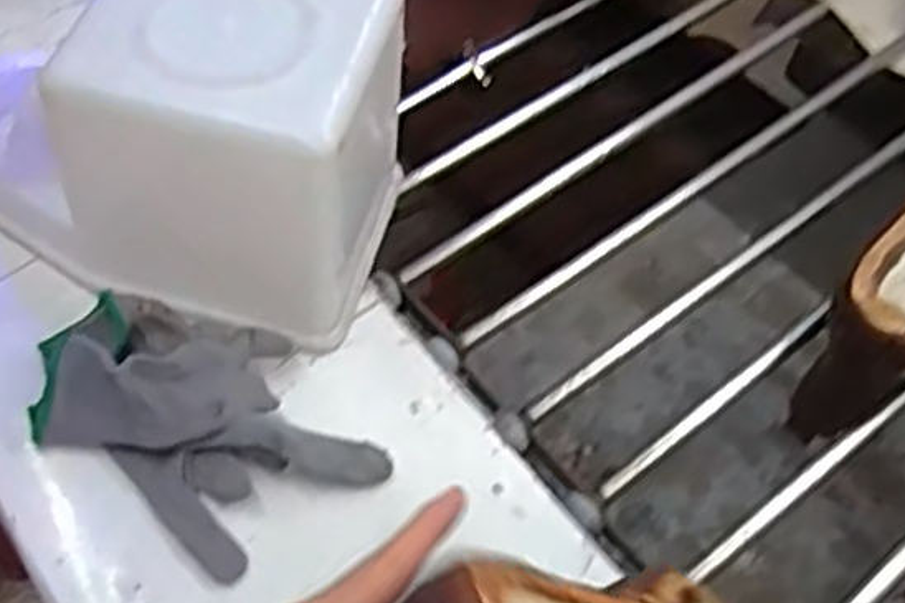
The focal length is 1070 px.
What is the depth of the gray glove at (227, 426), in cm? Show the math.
Endpoints: (102, 295), (356, 490)
Physical size: about 16.2 cm
Apparent size = sqrt((356 - 102)^2 + (490 - 295)^2) = 320 px
Depth = focal length * physical size / apparent size = 1070 * 16.2 / 320 = 54.2 cm
